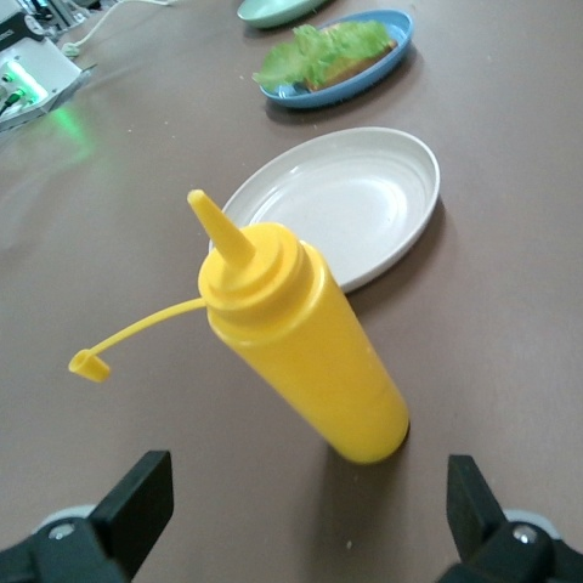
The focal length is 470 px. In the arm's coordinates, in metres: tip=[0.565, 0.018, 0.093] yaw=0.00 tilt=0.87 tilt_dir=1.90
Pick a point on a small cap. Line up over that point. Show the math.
Small cap: at (88, 364)
Spot straight below the gripper: (392, 525)
Gap right in the picture ≈ -0.076 m
Gap up in the picture ≈ 0.036 m
Picture right, in the arm's axes = (cos(yaw), sin(yaw)) = (cos(0.00), sin(0.00)) = (1.000, 0.000)
Picture up, in the arm's axes = (-sin(yaw), cos(yaw)) = (0.000, 1.000)
Move = gap right × picture right + gap up × picture up = -0.076 × (1.000, 0.000) + 0.036 × (0.000, 1.000) = (-0.076, 0.036) m
Goal = tip + move = (0.565, 0.018) + (-0.076, 0.036) = (0.489, 0.054) m
Length of the move = √((-0.076)² + 0.036²) = 0.084 m
Lined up before the move (within 0.02 m)? 0.084 ≥ 0.02, so no
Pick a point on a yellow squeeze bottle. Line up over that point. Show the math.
Yellow squeeze bottle: at (276, 304)
Spot straight below the gripper: (392, 525)
Gap right in the picture ≈ 0.007 m (as if seen from straight overhead; perspective puts the point's pixel left of the landing spot)
Gap up in the picture ≈ 0.035 m
Picture right, in the arm's axes = (cos(yaw), sin(yaw)) = (cos(0.00), sin(0.00)) = (1.000, 0.000)
Picture up, in the arm's axes = (-sin(yaw), cos(yaw)) = (0.000, 1.000)
Move = gap right × picture right + gap up × picture up = 0.007 × (1.000, 0.000) + 0.035 × (0.000, 1.000) = (0.007, 0.035) m
Goal = tip + move = (0.565, 0.018) + (0.007, 0.035) = (0.572, 0.053) m
Length of the move = √(0.007² + 0.035²) = 0.036 m
Lined up before the move (within 0.02 m)? 0.036 ≥ 0.02, so no
